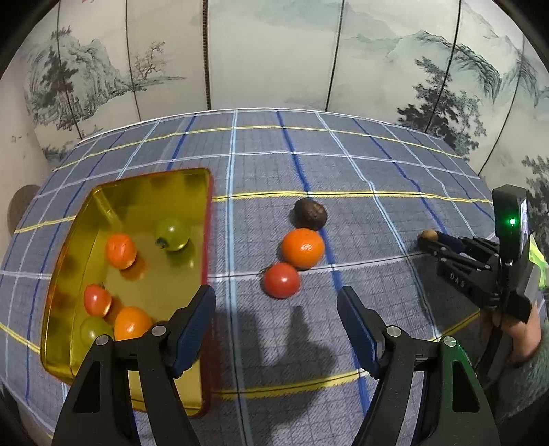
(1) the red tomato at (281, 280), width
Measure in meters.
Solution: 0.032 m
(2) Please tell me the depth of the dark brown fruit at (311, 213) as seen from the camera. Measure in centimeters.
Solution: 21.6 cm
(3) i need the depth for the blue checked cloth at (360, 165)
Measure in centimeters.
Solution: 33.4 cm
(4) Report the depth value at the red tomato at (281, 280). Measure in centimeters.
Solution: 17.0 cm
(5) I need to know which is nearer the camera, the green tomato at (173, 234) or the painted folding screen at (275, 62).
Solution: the green tomato
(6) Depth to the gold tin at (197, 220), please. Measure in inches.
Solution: 9.3 in
